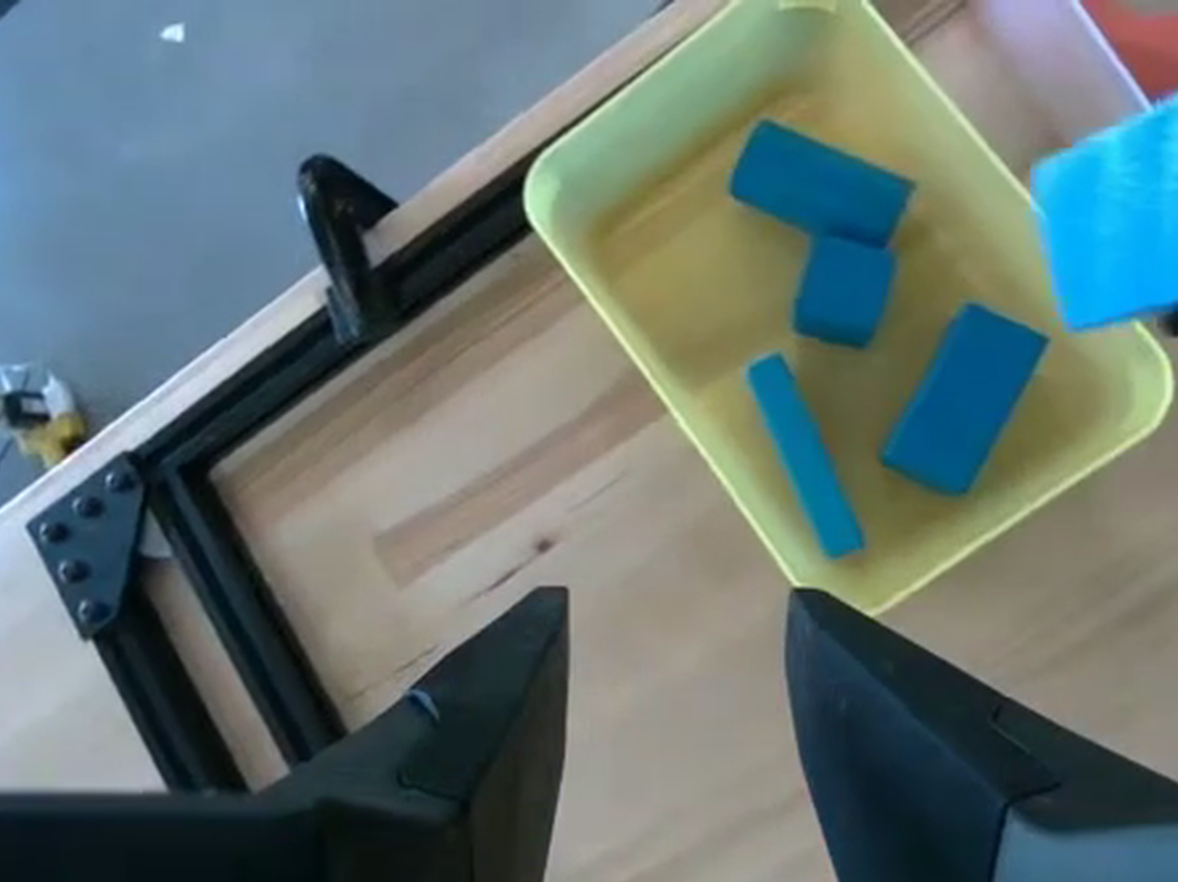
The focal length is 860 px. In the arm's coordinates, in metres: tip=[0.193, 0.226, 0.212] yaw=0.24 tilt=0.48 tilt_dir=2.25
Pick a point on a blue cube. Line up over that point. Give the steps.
Blue cube: at (851, 268)
Spot straight below the gripper: (770, 578)
Offset right in the picture: about 0.031 m
Offset up in the picture: about 0.108 m
Picture right, in the arm's axes = (cos(yaw), sin(yaw)) = (cos(0.24), sin(0.24)) = (0.971, 0.238)
Picture up, in the arm's axes = (-sin(yaw), cos(yaw)) = (-0.238, 0.971)
Move = offset right * picture right + offset up * picture up = 0.031 * (0.971, 0.238) + 0.108 * (-0.238, 0.971) = (0.004, 0.112) m
Goal = tip + move = (0.193, 0.226) + (0.004, 0.112) = (0.197, 0.338) m
Length of the move = sqrt(0.004^2 + 0.112^2) = 0.112 m
Lined up before moving (within 0.02 m)? 0.112 >= 0.02, so no
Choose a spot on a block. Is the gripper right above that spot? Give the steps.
Block: at (944, 437)
Spot straight below the gripper: (770, 578)
Offset right in the picture: about 0.060 m
Offset up in the picture: about 0.047 m
Picture right, in the arm's axes = (cos(yaw), sin(yaw)) = (cos(0.24), sin(0.24)) = (0.971, 0.238)
Picture up, in the arm's axes = (-sin(yaw), cos(yaw)) = (-0.238, 0.971)
Move = offset right * picture right + offset up * picture up = 0.060 * (0.971, 0.238) + 0.047 * (-0.238, 0.971) = (0.047, 0.060) m
Goal = tip + move = (0.193, 0.226) + (0.047, 0.060) = (0.240, 0.286) m
Length of the move = sqrt(0.047^2 + 0.060^2) = 0.076 m
Lined up (within 0.02 m)? 0.076 >= 0.02, so no
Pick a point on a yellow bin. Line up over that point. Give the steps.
Yellow bin: at (680, 262)
Spot straight below the gripper: (770, 578)
Offset right in the picture: about -0.032 m
Offset up in the picture: about 0.122 m
Picture right, in the arm's axes = (cos(yaw), sin(yaw)) = (cos(0.24), sin(0.24)) = (0.971, 0.238)
Picture up, in the arm's axes = (-sin(yaw), cos(yaw)) = (-0.238, 0.971)
Move = offset right * picture right + offset up * picture up = -0.032 * (0.971, 0.238) + 0.122 * (-0.238, 0.971) = (-0.060, 0.111) m
Goal = tip + move = (0.193, 0.226) + (-0.060, 0.111) = (0.133, 0.337) m
Length of the move = sqrt((-0.060)^2 + 0.111^2) = 0.126 m
Lined up before moving (within 0.02 m)? 0.126 >= 0.02, so no
